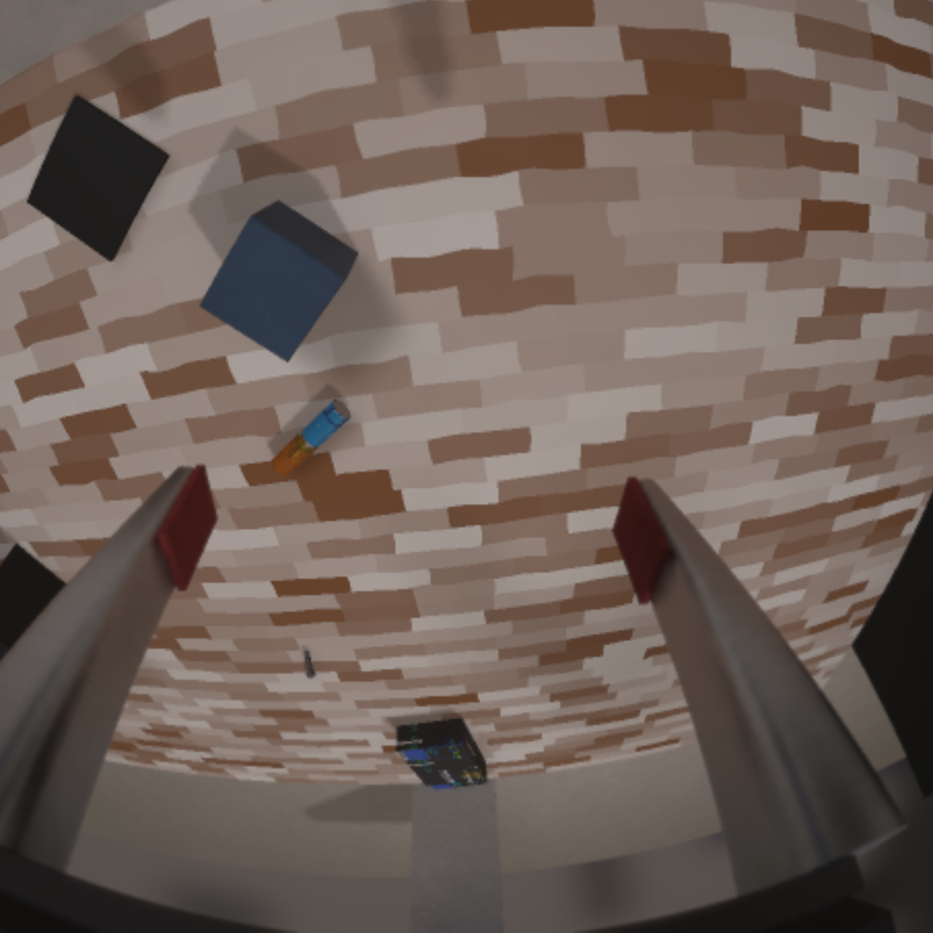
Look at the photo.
[request] what sideways move puts the gripper in line with the block near 279,279? No need to be exact.
[reply] 0.05 metres to the left or so.
[request] Distance from the jaw tips to the surface at 204,456 along the approach axis? No need to be exact.
[reply] Still 0.11 metres.
[request] Operator check: the battery left or right of TCP?
[reply] Left.
[request] How much do the fingers need to go left or right to get in line with the tile near 95,178? No need to be exact.
[reply] Roughly 0.13 metres to the left for the tile near 95,178.
[request] From where this photo was taken, how far away is the battery? No need to be exact.
[reply] It's about 0.23 metres away.
[request] How far must the arm move sideways so the gripper is aligned with the box near 3,614? No need to be exact.
[reply] It's 0.25 metres to the left.
[request] Which sits nearest the claw tips: the surface at 520,285 or the box near 441,754?
[reply] The answer is the surface at 520,285.
